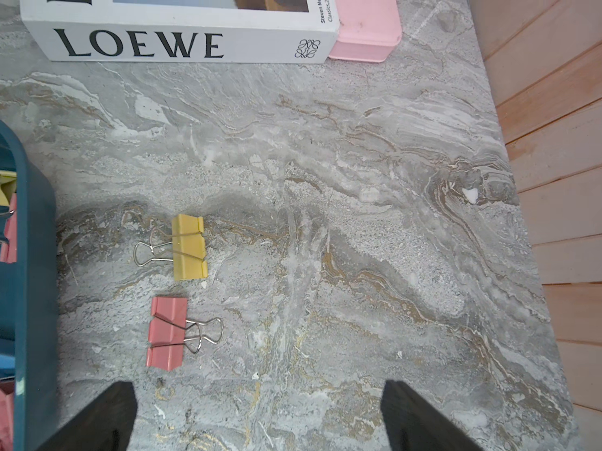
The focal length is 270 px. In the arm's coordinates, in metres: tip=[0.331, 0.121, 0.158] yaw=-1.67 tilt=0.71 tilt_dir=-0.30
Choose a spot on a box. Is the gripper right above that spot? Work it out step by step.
Box: at (34, 253)
Where the gripper would land: (233, 342)
Gap right in the image ≈ -0.135 m
Gap up in the image ≈ 0.059 m
Image right, in the arm's axes = (cos(yaw), sin(yaw)) = (cos(-1.67), sin(-1.67)) = (-0.099, -0.995)
Image up, in the arm's axes = (-sin(yaw), cos(yaw)) = (0.995, -0.099)
Move = gap right * image right + gap up * image up = -0.135 * (-0.099, -0.995) + 0.059 * (0.995, -0.099) = (0.072, 0.128) m
Target = tip + move = (0.331, 0.121) + (0.072, 0.128) = (0.403, 0.249) m
Distance to move = sqrt(0.072^2 + 0.128^2) = 0.147 m
Lined up (within 0.02 m)? 0.147 >= 0.02, so no
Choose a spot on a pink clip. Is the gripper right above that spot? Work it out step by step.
Pink clip: at (166, 331)
Where the gripper would land: (233, 342)
Gap right in the image ≈ -0.053 m
Gap up in the image ≈ 0.011 m
Image right, in the arm's axes = (cos(yaw), sin(yaw)) = (cos(-1.67), sin(-1.67)) = (-0.099, -0.995)
Image up, in the arm's axes = (-sin(yaw), cos(yaw)) = (0.995, -0.099)
Move = gap right * image right + gap up * image up = -0.053 * (-0.099, -0.995) + 0.011 * (0.995, -0.099) = (0.016, 0.052) m
Target = tip + move = (0.331, 0.121) + (0.016, 0.052) = (0.347, 0.173) m
Distance to move = sqrt(0.016^2 + 0.052^2) = 0.054 m
Lined up (within 0.02 m)? 0.054 >= 0.02, so no
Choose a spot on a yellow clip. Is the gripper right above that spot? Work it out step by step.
Yellow clip: at (189, 246)
Where the gripper would land: (233, 342)
Gap right in the image ≈ -0.041 m
Gap up in the image ≈ 0.075 m
Image right, in the arm's axes = (cos(yaw), sin(yaw)) = (cos(-1.67), sin(-1.67)) = (-0.099, -0.995)
Image up, in the arm's axes = (-sin(yaw), cos(yaw)) = (0.995, -0.099)
Move = gap right * image right + gap up * image up = -0.041 * (-0.099, -0.995) + 0.075 * (0.995, -0.099) = (0.079, 0.033) m
Target = tip + move = (0.331, 0.121) + (0.079, 0.033) = (0.410, 0.154) m
Distance to move = sqrt(0.079^2 + 0.033^2) = 0.086 m
Lined up (within 0.02 m)? 0.086 >= 0.02, so no
